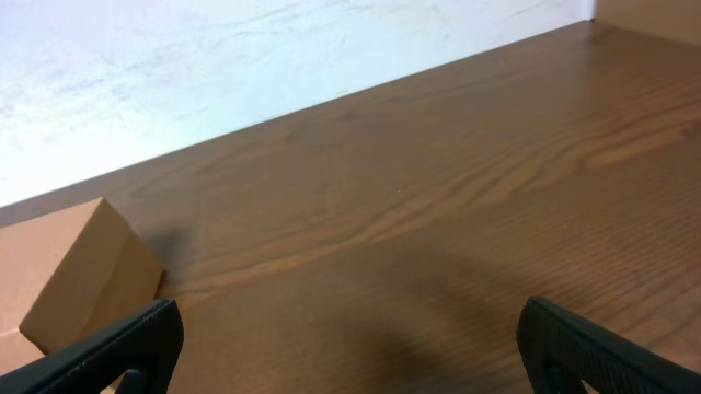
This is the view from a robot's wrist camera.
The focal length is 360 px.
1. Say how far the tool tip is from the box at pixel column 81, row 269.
0.263 m.
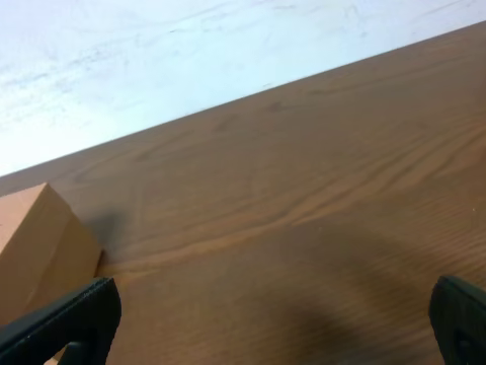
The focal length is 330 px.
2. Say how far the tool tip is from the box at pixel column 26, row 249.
0.263 m.
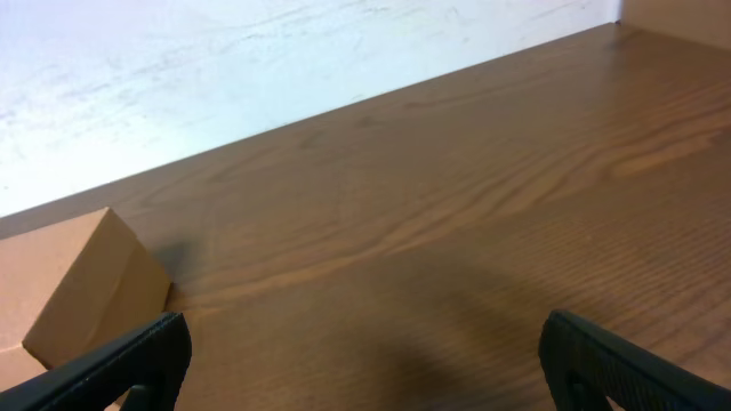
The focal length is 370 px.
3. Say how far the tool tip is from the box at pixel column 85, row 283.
0.262 m.
